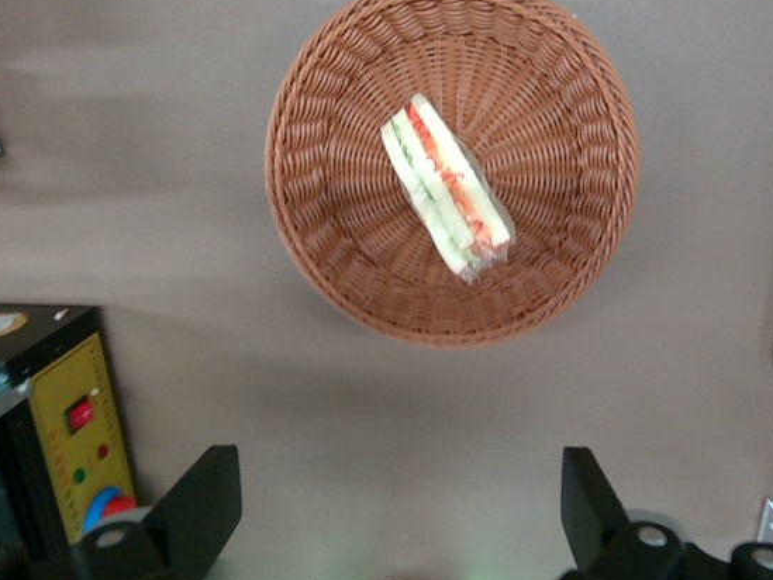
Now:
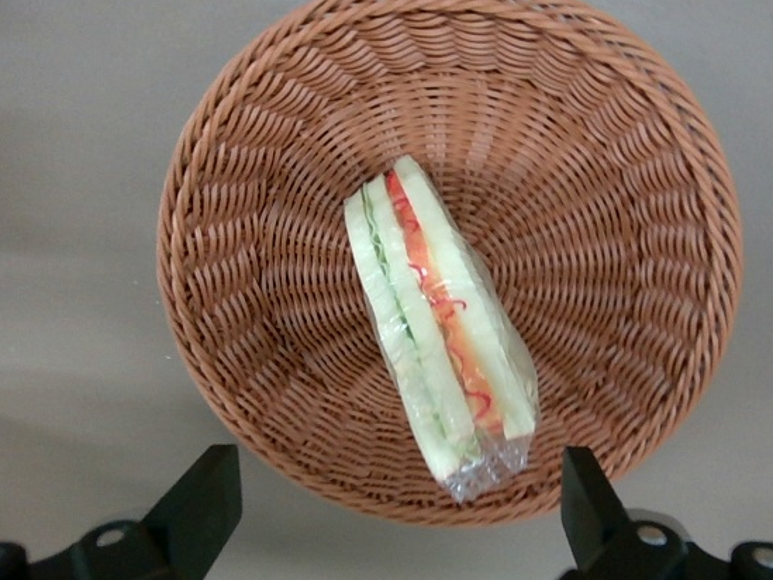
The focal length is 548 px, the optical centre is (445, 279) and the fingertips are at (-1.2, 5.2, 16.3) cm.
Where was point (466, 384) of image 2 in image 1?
[467, 218]
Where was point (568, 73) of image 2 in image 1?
[515, 30]
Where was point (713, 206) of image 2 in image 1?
[613, 104]
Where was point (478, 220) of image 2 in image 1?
[467, 132]
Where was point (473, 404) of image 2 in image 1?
[472, 228]
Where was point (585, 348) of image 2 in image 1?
[549, 217]
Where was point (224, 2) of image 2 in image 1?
[290, 6]
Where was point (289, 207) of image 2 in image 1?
[343, 138]
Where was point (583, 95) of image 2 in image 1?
[527, 43]
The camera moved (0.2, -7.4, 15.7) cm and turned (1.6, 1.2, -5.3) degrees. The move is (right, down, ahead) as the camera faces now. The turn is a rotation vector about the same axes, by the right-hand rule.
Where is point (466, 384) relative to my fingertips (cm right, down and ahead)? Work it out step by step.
Same point in image 1: (467, 218)
Lens distortion: small
With the camera's turn undone = (467, 218) rotated by (-1.6, -1.2, 5.3) degrees = (460, 235)
Disparity in y = 235 - 384 = -149 px
Pixels from centre = 235 - 279 = -44 px
Depth = (focal length * move down - pixels from centre * move ahead) / disparity = (548 * (-7.4) - (-44) * 15.7) / (-149) = (-4055.2 - (-690.8)) / (-149) = -3364.4 / (-149) = 22.6 cm
Right of the camera = (x - centre x) * depth / focal length = (466 - 445) * 22.6 / 548 = 0.9 cm
Down from the camera = (y - centre y) * depth / focal length = (384 - 279) * 22.6 / 548 = 4.3 cm
From the fingertips = (right, down, depth) - fingertips = (0.9, 4.3, 22.6) - (-1.2, 5.2, 16.3) = (2.1, -0.9, 6.3) cm
Between the fingers? no
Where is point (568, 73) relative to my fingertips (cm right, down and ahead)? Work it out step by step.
Same point in image 1: (515, 30)
Lens distortion: small
With the camera's turn undone = (515, 30) rotated by (-1.6, -1.2, 5.3) degrees = (524, 56)
Disparity in x = 524 - 568 = -44 px
Pixels from centre = 524 - 445 = 79 px
Depth = (focal length * move right - pixels from centre * move ahead) / disparity = (548 * 0.2 - 79 * 15.7) / (-44) = (109.6 - 1240.3) / (-44) = -1130.7 / (-44) = 25.7 cm
Right of the camera = (x - centre x) * depth / focal length = (568 - 445) * 25.7 / 548 = 5.8 cm
Down from the camera = (y - centre y) * depth / focal length = (73 - 279) * 25.7 / 548 = -9.7 cm
From the fingertips = (right, down, depth) - fingertips = (5.8, -9.7, 25.7) - (-1.2, 5.2, 16.3) = (7.0, -14.9, 9.4) cm
Between the fingers? no
